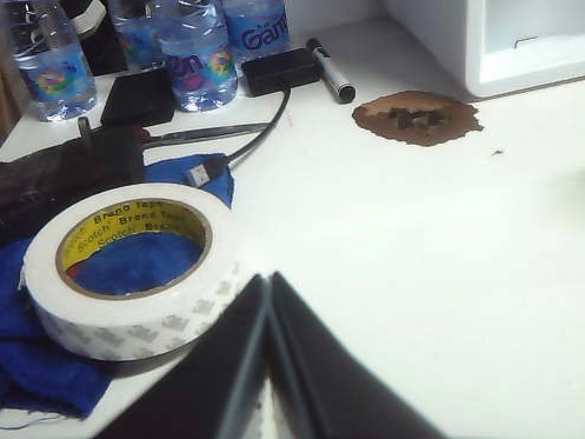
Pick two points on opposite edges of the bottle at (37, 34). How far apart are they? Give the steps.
True size ≈ 6.1 cm
Opposite edges: (11, 45), (69, 23)
Size in the image = √((69 - 11)² + (45 - 23)²) = 62 px
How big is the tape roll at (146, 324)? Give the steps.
True size ≈ 11.0 cm
Opposite edges: (28, 290), (235, 255)
Size in the image = √((235 - 28)² + (290 - 255)²) = 210 px
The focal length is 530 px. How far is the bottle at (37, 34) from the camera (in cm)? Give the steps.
Distance from the camera = focal length · true size / size in the image = 530 · 6.1 / 62 = 52.1 cm
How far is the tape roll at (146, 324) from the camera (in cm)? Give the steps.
Distance from the camera = focal length · true size / size in the image = 530 · 11.0 / 210 = 27.8 cm
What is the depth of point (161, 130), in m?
0.52
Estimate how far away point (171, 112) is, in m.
0.54
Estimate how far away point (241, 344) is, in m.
0.08
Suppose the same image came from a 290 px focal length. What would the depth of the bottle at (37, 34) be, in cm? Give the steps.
Distance from the camera = focal length · true size / size in the image = 290 · 6.1 / 62 = 28.5 cm
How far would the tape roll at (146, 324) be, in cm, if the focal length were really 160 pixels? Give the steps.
Distance from the camera = focal length · true size / size in the image = 160 · 11.0 / 210 = 8.4 cm
